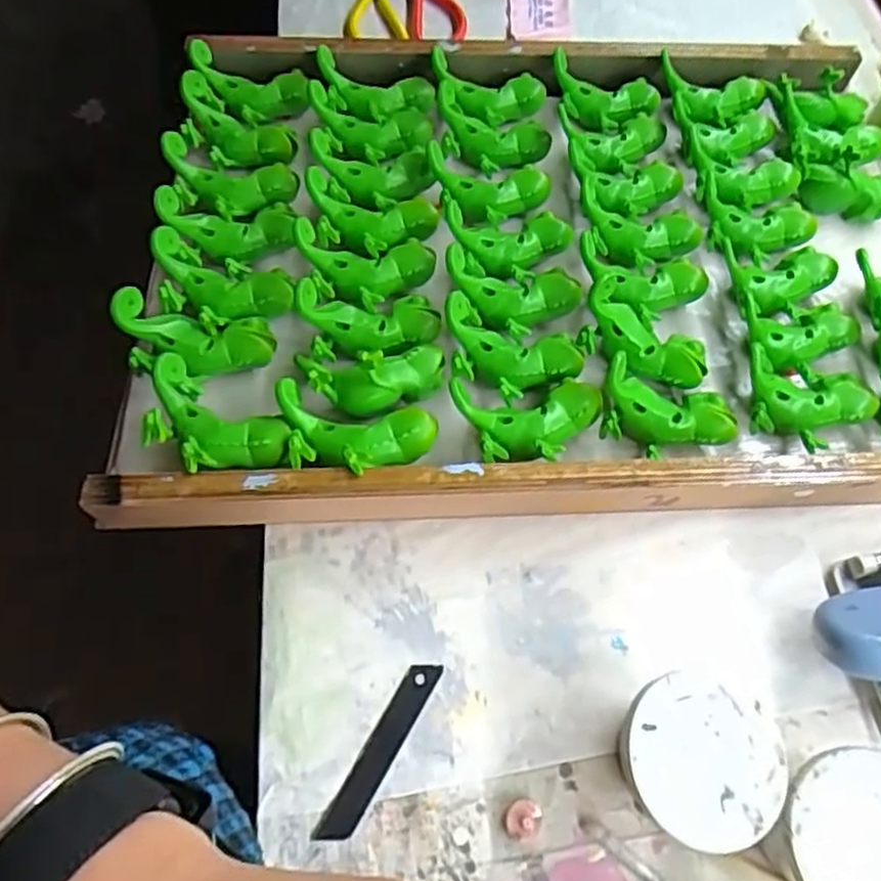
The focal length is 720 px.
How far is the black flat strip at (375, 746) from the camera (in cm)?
38.7
